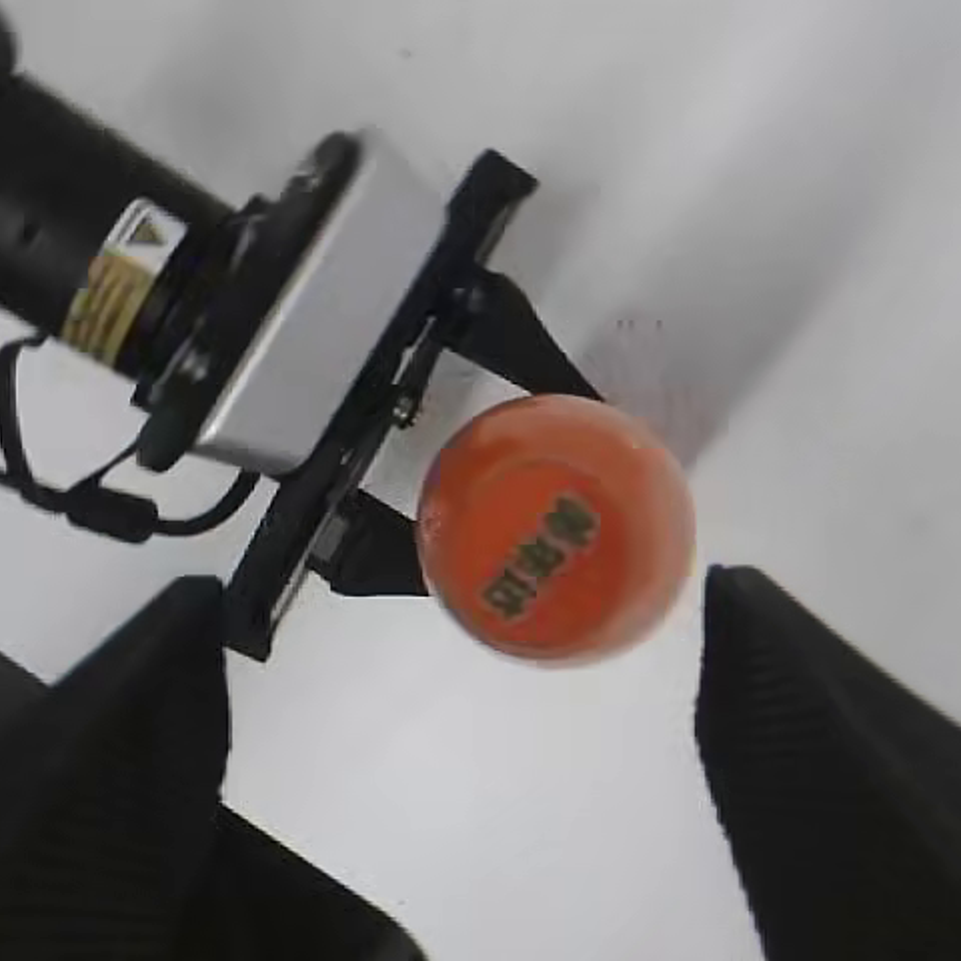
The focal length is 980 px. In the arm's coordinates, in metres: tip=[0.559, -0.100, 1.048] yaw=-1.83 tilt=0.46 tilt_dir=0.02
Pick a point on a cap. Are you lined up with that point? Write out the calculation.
Cap: at (557, 525)
Going straight down, the gripper lands at: (495, 607)
Gap right in the picture ≈ 0.011 m
Gap up in the picture ≈ 0.013 m
Picture right, in the arm's axes = (cos(yaw), sin(yaw)) = (cos(-1.83), sin(-1.83)) = (-0.256, -0.967)
Picture up, in the arm's axes = (-sin(yaw), cos(yaw)) = (0.967, -0.256)
Move = gap right · picture right + gap up · picture up = 0.011 · (-0.256, -0.967) + 0.013 · (0.967, -0.256) = (0.010, -0.014) m
Goal = tip + move = (0.559, -0.100) + (0.010, -0.014) = (0.569, -0.114) m
Length of the move = √(0.010² + (-0.014)²) = 0.017 m
Lined up (within 0.02 m)? 0.017 < 0.02, so yes
